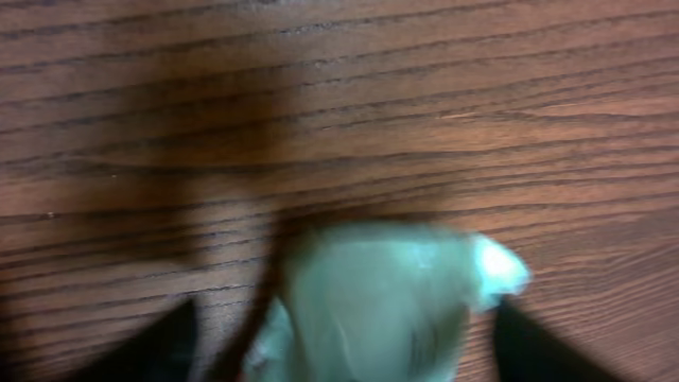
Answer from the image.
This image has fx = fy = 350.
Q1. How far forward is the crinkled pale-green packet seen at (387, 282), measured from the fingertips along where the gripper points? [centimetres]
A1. 2 centimetres from the fingertips.

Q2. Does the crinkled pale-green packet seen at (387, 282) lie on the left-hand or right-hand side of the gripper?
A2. Right, judging by the image.

